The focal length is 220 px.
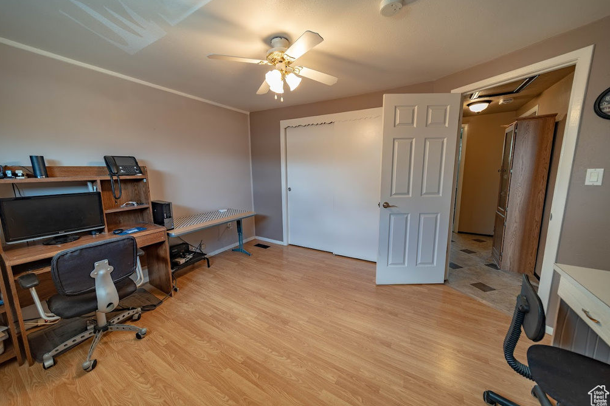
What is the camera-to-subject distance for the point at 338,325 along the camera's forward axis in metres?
1.90

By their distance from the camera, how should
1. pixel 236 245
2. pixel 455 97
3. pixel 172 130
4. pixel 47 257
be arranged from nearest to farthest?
pixel 47 257, pixel 455 97, pixel 172 130, pixel 236 245

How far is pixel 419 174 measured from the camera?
2.34 metres

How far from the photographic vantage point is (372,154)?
296 centimetres

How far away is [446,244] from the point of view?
2440mm

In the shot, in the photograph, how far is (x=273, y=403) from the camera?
4.18 feet

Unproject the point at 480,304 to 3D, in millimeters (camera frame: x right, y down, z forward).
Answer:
(1736, 1010, 2157)

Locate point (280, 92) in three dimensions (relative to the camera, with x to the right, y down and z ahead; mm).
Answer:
(-198, -877, 1712)

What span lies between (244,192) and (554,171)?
13.6 ft

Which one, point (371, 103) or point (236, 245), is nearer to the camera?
point (371, 103)

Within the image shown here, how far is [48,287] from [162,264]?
86 cm

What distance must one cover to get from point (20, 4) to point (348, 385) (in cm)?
307

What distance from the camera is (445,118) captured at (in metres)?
2.23

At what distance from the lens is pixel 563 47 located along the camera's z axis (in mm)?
1596

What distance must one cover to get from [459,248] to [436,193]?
1925 millimetres

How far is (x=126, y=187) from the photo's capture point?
2374mm

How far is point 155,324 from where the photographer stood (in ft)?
6.22

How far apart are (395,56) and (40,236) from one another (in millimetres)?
3340

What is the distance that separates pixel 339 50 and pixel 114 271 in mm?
2472

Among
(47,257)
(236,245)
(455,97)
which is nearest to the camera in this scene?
(47,257)

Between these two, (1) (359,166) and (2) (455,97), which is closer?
(2) (455,97)

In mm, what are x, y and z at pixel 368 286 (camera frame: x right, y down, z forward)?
(736, 975, 2528)

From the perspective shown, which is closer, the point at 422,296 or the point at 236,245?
the point at 422,296
